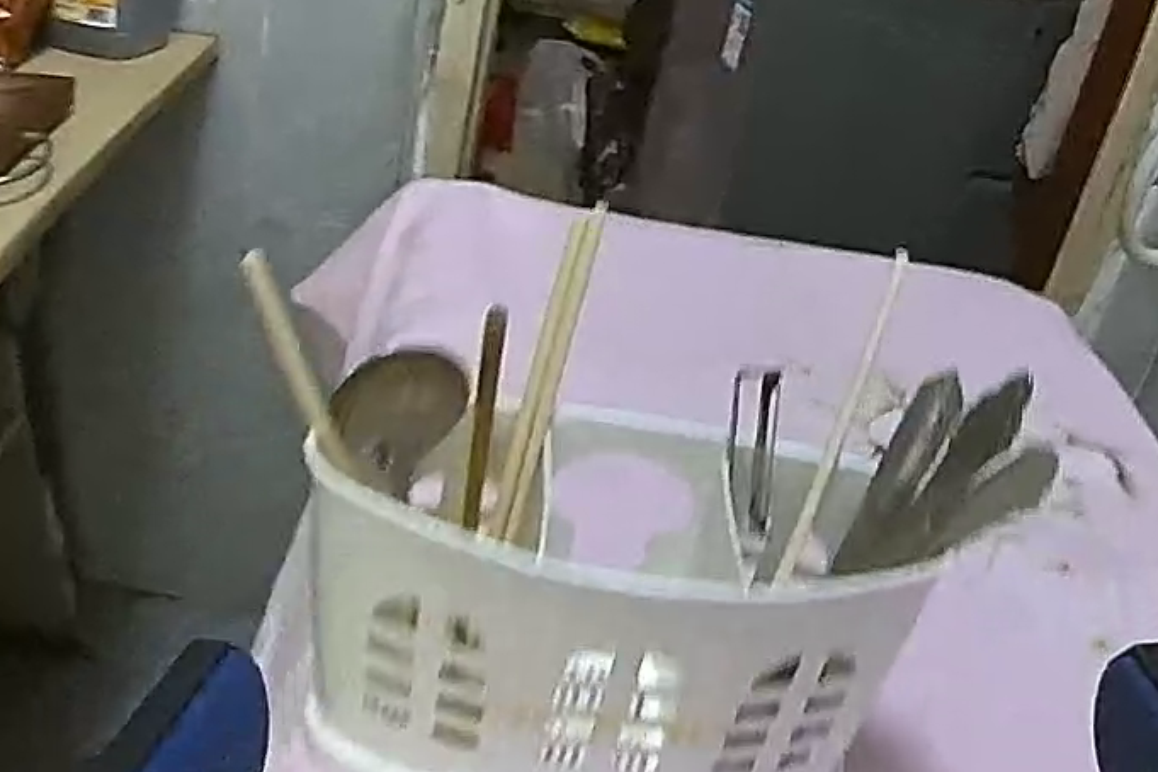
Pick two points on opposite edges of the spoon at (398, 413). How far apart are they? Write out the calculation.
Physical span ≈ 3.3 cm
Edge pixels: (348, 378), (443, 444)
Span in the image = sqrt((443 - 348)^2 + (444 - 378)^2) = 116 px
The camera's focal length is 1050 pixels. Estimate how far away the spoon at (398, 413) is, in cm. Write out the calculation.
Distance = focal length * physical span / span in the image = 1050 * 3.3 / 116 = 29.9 cm
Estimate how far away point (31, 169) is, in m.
0.59
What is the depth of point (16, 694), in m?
1.03
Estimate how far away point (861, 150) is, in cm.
140.8
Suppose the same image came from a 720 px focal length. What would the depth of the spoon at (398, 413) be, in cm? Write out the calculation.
Distance = focal length * physical span / span in the image = 720 * 3.3 / 116 = 20.5 cm
